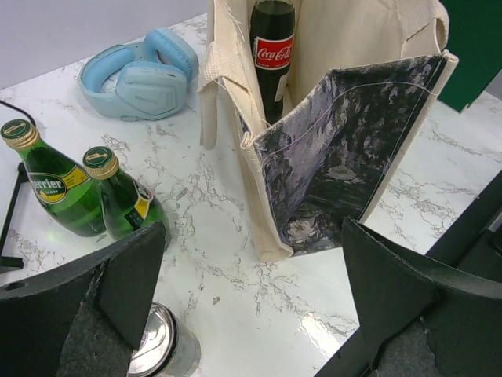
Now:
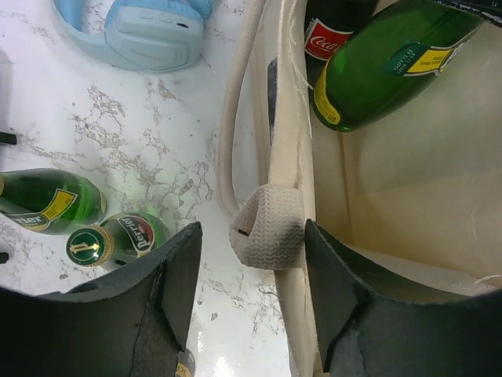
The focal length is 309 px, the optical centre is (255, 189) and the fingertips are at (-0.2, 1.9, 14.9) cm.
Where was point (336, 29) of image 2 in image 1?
[271, 40]
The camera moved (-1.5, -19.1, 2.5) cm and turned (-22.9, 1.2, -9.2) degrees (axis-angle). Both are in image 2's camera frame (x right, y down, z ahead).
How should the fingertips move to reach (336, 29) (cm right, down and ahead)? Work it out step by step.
In image 1: (271, 40)
Lens distortion: small
With the camera's turn undone = (271, 40) rotated by (22.9, -1.2, 9.2) degrees = (313, -154)
Parallax in y = -154 - 29 = -183 px
Pixels from centre = -154 - 189 = -343 px
Depth = (focal length × move down - pixels from centre × move ahead) / parallax = (309 × (-19.1) - (-343) × 2.5) / (-183) = (-5901.9 - (-857.5)) / (-183) = -5044.4 / (-183) = 27.6 cm
Right of the camera ≈ 7.3 cm
Down from the camera ≈ -14.5 cm
Offset = (right, down, depth) - fingertips = (7.3, -14.5, 27.6) - (-0.2, 1.9, 14.9) = (7.5, -16.4, 12.7) cm
Is that point where the fingertips would close? no
